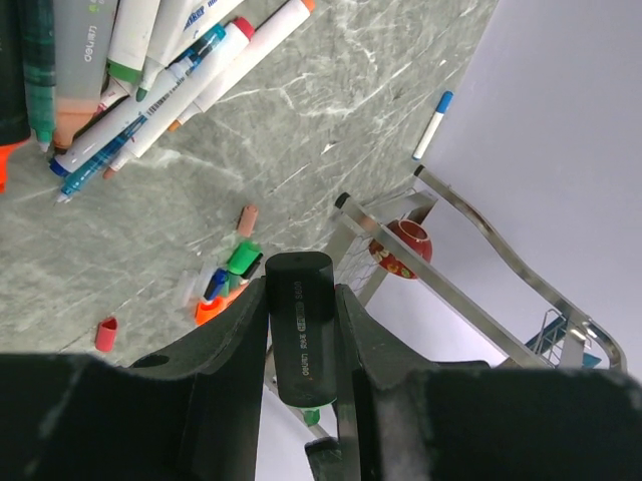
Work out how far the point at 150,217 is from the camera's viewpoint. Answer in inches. Depth: 10.4 inches.
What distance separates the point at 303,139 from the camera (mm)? Around 347 millimetres.
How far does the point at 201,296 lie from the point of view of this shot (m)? About 0.397 metres from the camera.
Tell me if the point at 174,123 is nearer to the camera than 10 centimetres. No
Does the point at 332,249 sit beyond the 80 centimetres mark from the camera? No
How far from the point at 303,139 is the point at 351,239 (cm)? Somewhere around 20.1 centimetres.
